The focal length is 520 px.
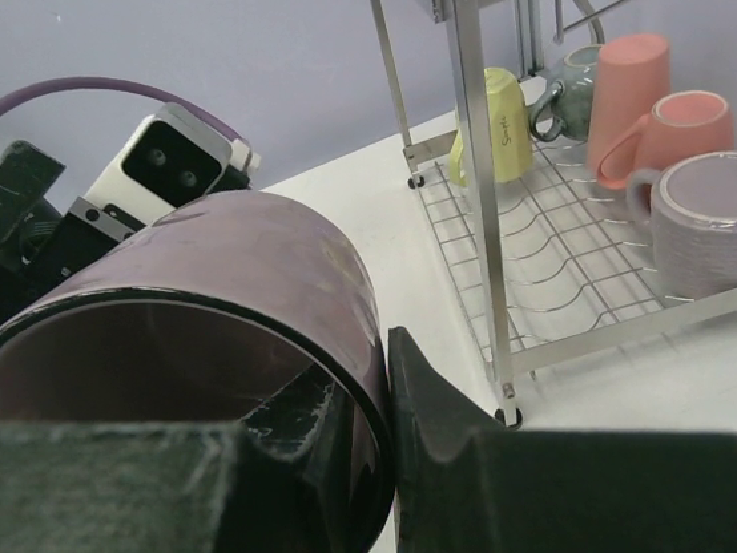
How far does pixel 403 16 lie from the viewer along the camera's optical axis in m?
0.81

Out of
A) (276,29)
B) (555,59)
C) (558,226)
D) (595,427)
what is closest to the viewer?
(595,427)

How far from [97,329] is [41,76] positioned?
2.509ft

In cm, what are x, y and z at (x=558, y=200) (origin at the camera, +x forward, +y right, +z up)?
(62.2, 23.0, 9.3)

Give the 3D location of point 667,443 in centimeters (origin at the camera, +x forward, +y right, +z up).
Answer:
(3.4, 2.0, -1.1)

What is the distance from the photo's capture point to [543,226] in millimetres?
600

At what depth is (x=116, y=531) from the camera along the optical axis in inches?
1.22

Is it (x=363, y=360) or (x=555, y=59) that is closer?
(x=363, y=360)

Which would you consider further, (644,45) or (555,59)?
(555,59)

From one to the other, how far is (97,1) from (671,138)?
2.340ft

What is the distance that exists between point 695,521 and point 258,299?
0.07 m

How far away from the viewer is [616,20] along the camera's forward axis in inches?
25.70

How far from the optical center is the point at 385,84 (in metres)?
0.87

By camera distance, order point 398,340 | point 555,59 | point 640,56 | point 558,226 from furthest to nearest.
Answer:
point 555,59, point 558,226, point 640,56, point 398,340

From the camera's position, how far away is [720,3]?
51.1cm

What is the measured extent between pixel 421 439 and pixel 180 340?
10.9cm

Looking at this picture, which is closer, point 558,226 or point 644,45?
point 644,45

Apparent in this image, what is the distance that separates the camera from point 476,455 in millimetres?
38

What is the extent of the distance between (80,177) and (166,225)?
825 mm

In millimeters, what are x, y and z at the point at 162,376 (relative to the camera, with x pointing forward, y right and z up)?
(152, -60, -29)

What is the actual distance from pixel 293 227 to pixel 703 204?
37.0cm

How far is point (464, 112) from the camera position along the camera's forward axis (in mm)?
235

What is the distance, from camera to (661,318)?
1.314 feet
